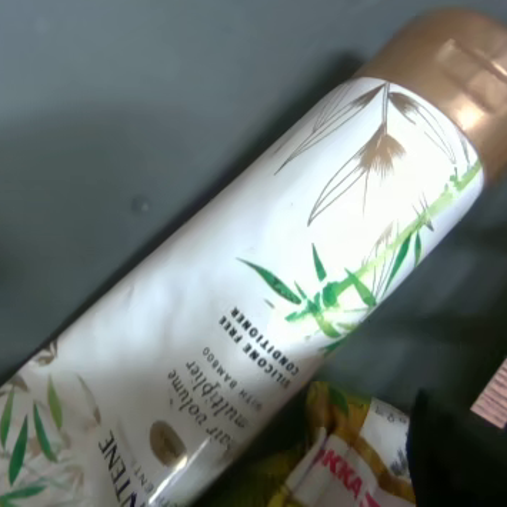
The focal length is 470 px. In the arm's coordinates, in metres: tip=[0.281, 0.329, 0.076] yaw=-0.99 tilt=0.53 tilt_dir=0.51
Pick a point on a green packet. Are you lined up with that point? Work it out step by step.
Green packet: pixel (344, 469)
Going straight down, the gripper lands at: (182, 392)
Offset right in the picture ~ 0.037 m
Offset up in the picture ~ -0.016 m
Picture right, in the arm's axes = (cos(yaw), sin(yaw)) = (cos(-0.99), sin(-0.99)) = (0.549, -0.836)
Picture up, in the arm's axes = (-sin(yaw), cos(yaw)) = (0.836, 0.549)
Move = offset right * picture right + offset up * picture up = 0.037 * (0.549, -0.836) + (-0.016) * (0.836, 0.549) = (0.007, -0.040) m
Target = tip + move = (0.281, 0.329) + (0.007, -0.040) = (0.288, 0.289) m
Distance to move = sqrt(0.007**2 + (-0.040)**2) = 0.041 m
Lined up (within 0.02 m)? 0.041 >= 0.02, so no
